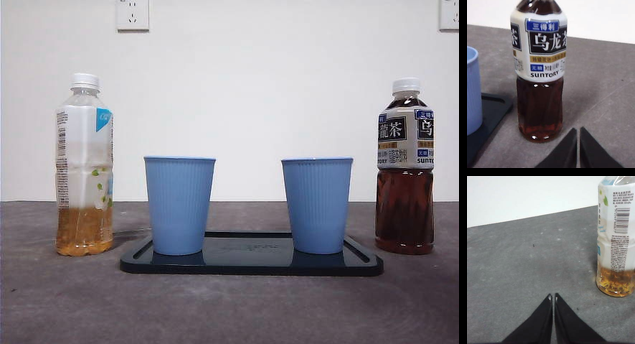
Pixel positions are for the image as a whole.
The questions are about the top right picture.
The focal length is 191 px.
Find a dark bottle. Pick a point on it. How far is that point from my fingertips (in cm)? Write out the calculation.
Where the fingertips would meet: pixel (578, 134), depth ≈ 12.3 cm
Dark bottle: pixel (540, 67), depth ≈ 20.2 cm
Forward = object depth − fingertip depth = 20.2 − 12.3 = 7.9 cm
Right of the fingertips ≈ -4.0 cm
Down from the fingertips ≈ -5.2 cm
Straight-line distance = √(forward² + right² + down²) = √(7.9² + (-4.0)² + (-5.2)²) = 10.3 cm
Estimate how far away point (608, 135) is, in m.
0.294
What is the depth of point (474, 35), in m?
0.620
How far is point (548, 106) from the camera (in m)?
0.236
